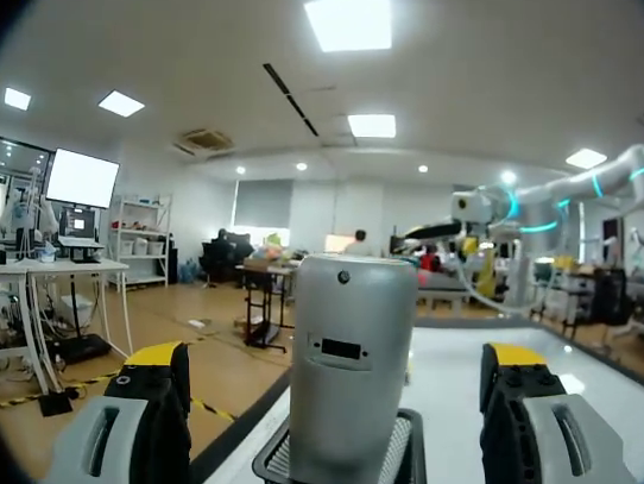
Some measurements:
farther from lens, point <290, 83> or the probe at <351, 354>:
point <290, 83>
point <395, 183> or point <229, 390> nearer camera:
point <229, 390>
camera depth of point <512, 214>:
0.5 m
